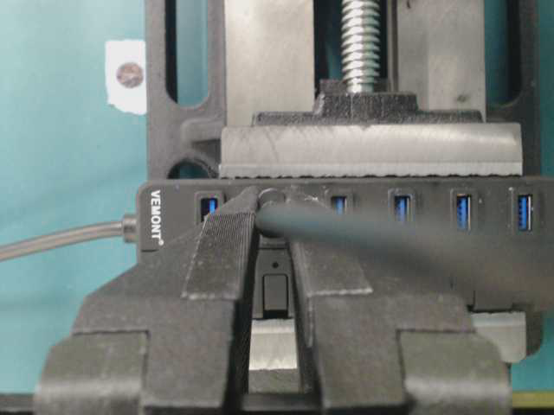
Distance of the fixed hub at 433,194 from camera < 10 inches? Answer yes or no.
Yes
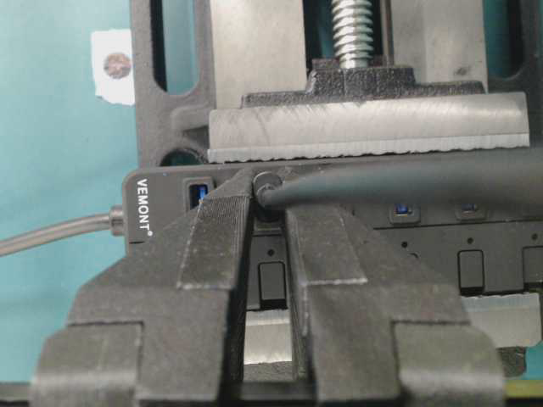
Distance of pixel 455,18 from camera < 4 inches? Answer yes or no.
No
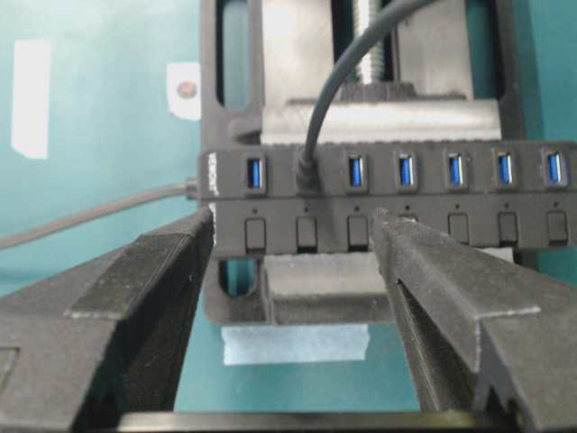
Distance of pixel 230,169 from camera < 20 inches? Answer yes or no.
Yes
